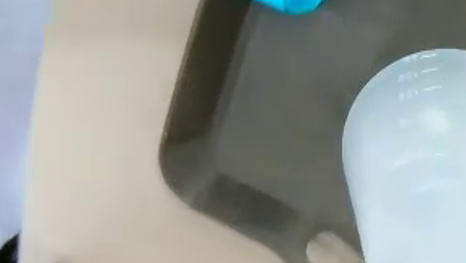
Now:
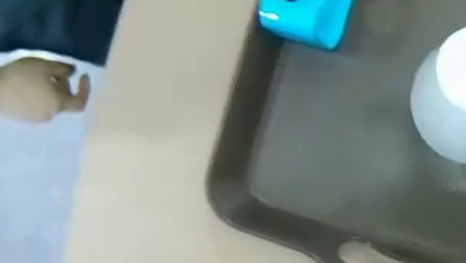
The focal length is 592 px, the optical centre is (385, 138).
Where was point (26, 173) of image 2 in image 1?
out of view
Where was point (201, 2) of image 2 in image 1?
out of view
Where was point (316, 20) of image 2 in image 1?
out of view
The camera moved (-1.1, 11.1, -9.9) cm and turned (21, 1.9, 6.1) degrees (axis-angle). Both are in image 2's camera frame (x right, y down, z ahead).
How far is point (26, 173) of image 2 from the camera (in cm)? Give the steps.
Same point in image 1: out of view, so can't triangulate
Estimated depth ≈ 148.5 cm
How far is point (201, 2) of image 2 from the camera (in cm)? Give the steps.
Same point in image 1: out of view, so can't triangulate
Estimated depth ≈ 43.5 cm
